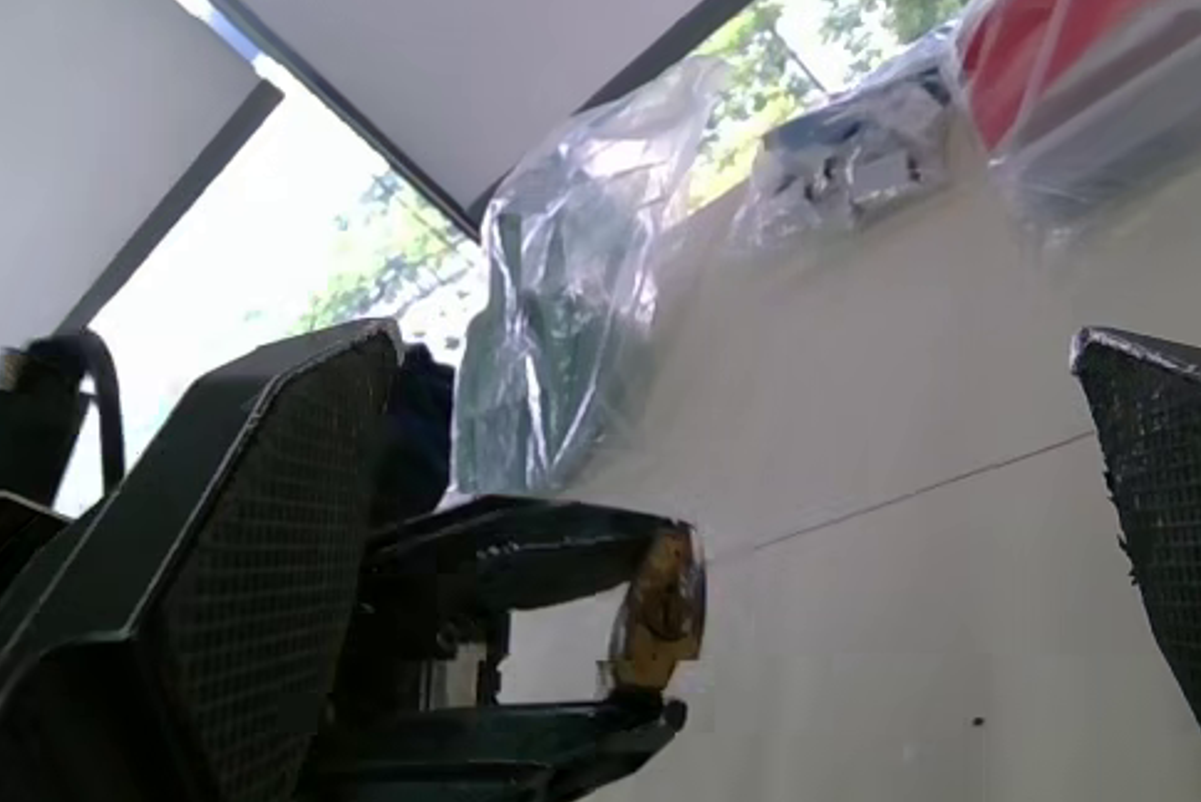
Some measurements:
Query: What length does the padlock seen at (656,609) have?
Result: ~1.1 inches
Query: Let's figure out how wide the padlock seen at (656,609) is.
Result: ~0.5 inches
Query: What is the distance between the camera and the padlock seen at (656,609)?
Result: ~6.3 inches
